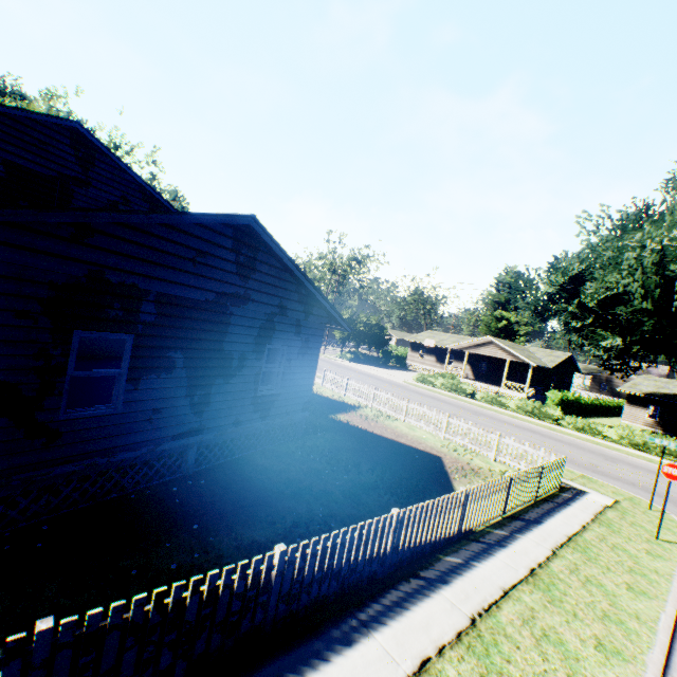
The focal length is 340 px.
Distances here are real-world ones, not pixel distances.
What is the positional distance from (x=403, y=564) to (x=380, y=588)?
96 centimetres

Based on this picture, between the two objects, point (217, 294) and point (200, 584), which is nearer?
point (200, 584)

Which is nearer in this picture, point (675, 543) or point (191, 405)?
point (191, 405)

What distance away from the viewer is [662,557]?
897 centimetres

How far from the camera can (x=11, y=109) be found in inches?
447

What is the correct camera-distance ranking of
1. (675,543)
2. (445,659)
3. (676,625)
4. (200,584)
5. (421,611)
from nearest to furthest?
(200,584)
(445,659)
(421,611)
(676,625)
(675,543)

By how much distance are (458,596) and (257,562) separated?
13.3ft

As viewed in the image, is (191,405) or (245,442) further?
(245,442)

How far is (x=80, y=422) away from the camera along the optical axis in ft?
20.6

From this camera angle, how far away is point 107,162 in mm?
14430

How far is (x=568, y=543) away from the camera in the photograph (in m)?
8.77

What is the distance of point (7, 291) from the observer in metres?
5.08

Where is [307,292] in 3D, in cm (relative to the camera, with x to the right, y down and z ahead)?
(-106, -156, 1147)

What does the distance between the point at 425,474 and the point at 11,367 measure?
1125cm

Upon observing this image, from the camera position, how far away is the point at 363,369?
39438mm

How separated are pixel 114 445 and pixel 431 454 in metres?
11.3

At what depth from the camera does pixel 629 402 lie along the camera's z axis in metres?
38.5

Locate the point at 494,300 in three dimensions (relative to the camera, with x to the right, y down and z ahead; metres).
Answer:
(26.35, -6.34, 57.16)

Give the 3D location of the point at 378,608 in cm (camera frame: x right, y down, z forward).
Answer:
(64, 438, 548)

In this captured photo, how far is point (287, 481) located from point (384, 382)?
24027 mm

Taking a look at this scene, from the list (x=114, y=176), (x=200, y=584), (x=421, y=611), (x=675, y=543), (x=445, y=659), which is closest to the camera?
(x=200, y=584)

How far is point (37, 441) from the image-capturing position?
5.75 metres

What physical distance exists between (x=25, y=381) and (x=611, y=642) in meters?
10.7
